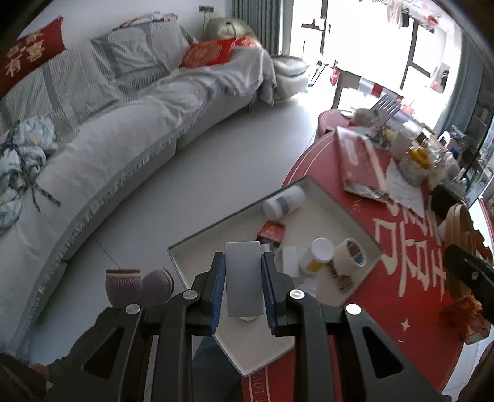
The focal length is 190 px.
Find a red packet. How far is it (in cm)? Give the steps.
Position in the image: (272, 232)
Endpoints: (259, 230), (284, 235)
Apparent size = sqrt((284 - 259)^2 + (235 - 230)^2) = 25 px
True size: about 3.7 cm
Depth = focal length * true size / apparent size = 190 * 3.7 / 25 = 28.1 cm
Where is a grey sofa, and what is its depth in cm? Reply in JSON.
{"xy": [108, 148], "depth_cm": 53.1}
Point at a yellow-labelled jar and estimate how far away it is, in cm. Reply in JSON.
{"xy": [318, 253], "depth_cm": 21.5}
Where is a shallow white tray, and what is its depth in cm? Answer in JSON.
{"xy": [327, 213], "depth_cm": 32.9}
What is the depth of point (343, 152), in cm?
42.5
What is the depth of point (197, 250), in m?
0.287
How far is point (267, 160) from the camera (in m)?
1.125
